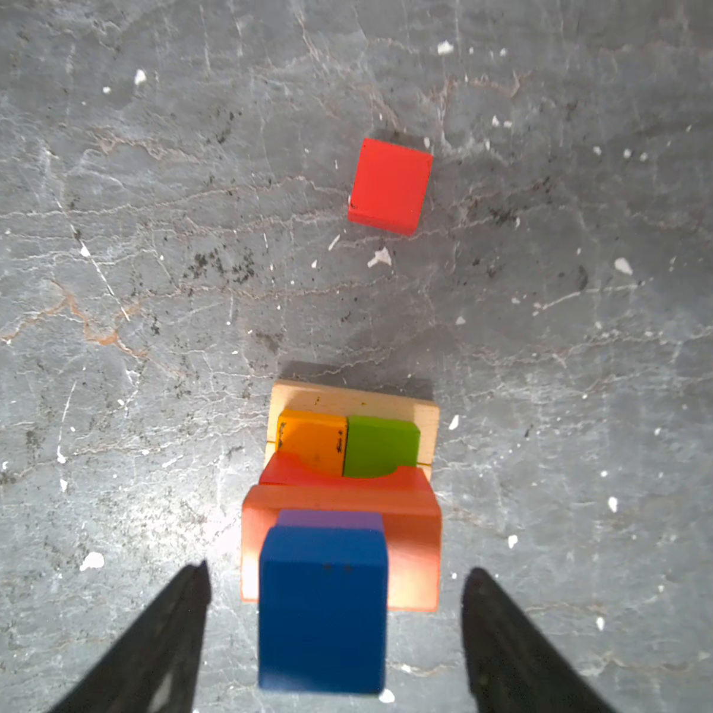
(1) Assuming the orange block located at x=314, y=441 and the purple cube located at x=328, y=519 were identical in real size, which would cover more pixels, the purple cube located at x=328, y=519 or the orange block located at x=314, y=441?
Solution: The purple cube.
(2) In standard image coordinates, where y grows downward, which of the red cube located at x=390, y=185 or the green block located at x=382, y=443 has the smaller y value?
Solution: The red cube.
(3) With view-space z negative in front of the camera, would the blue cube located at x=324, y=610 or the orange block located at x=314, y=441 have a z of smaller magnitude? Answer the orange block located at x=314, y=441 or the blue cube located at x=324, y=610.
Solution: The blue cube.
